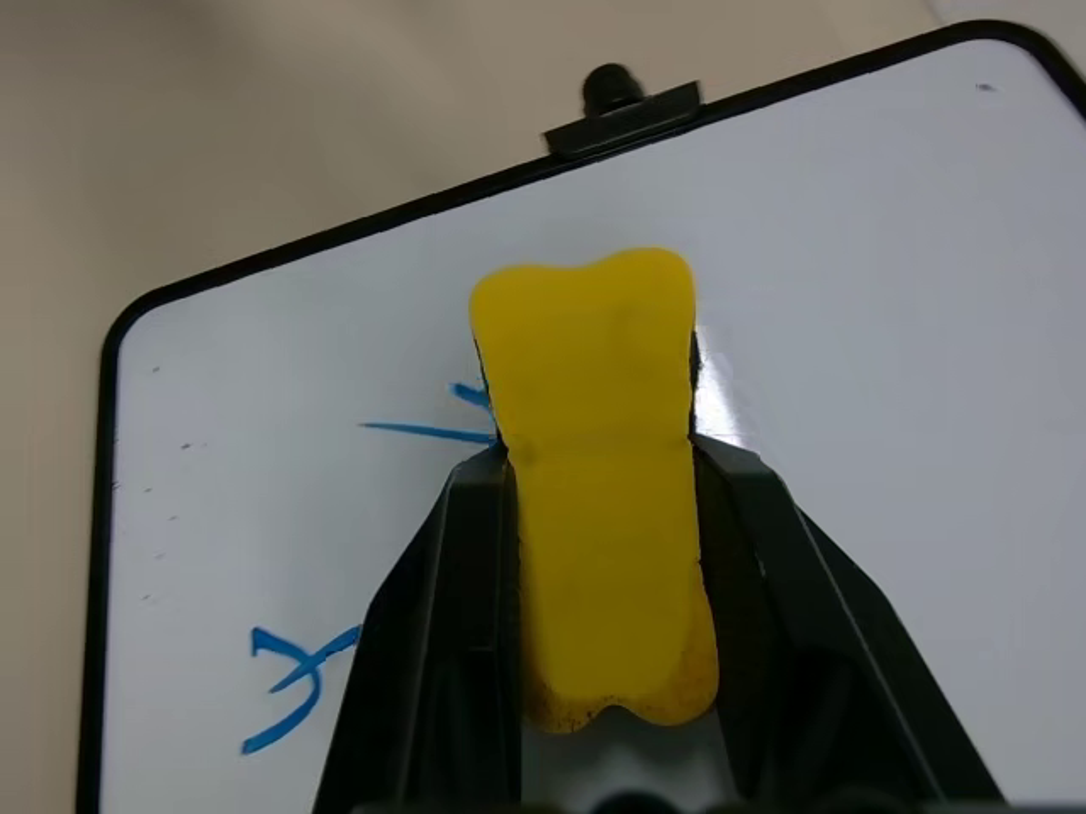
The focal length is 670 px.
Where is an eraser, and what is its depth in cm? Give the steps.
Position in the image: (603, 458)
Edges: (579, 264), (608, 706)
Apparent span = √((608 − 579)² + (706 − 264)²) = 443 px
True span ≈ 6.1 cm
Depth = focal length × true span ÷ apparent span = 670 × 6.1 ÷ 443 = 9.2 cm
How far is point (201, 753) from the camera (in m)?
0.115
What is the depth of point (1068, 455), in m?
0.104
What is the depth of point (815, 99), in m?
0.134
